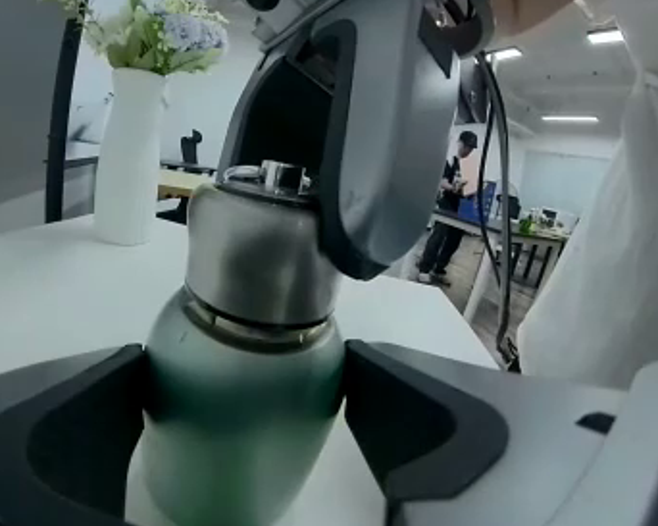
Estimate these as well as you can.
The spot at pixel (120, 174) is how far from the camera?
Approx. 11.8 in.
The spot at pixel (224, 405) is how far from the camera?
Approx. 3.3 in.
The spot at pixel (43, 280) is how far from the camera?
Approx. 7.9 in.
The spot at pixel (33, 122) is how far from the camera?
Approx. 22.1 in.
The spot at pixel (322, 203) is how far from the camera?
Approx. 2.7 in.
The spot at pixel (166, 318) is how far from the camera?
Approx. 3.5 in.
